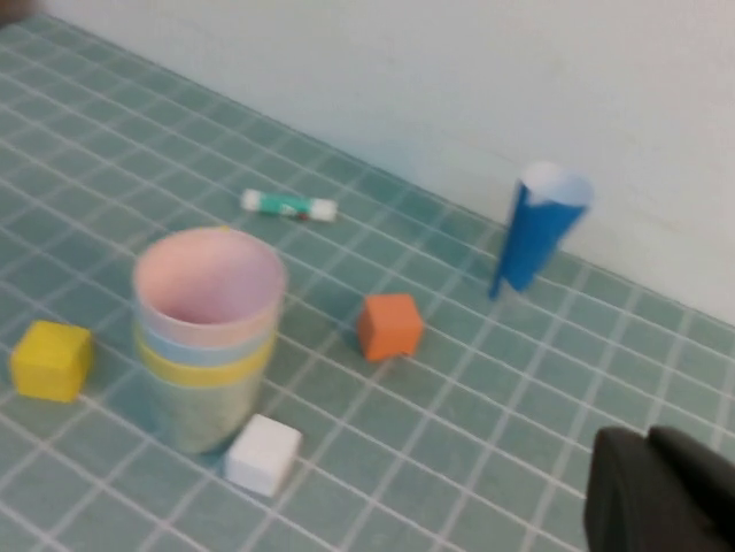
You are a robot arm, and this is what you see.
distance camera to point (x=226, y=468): 41.5 cm.
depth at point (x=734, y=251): 56.4 cm.
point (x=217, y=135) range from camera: 67.7 cm.
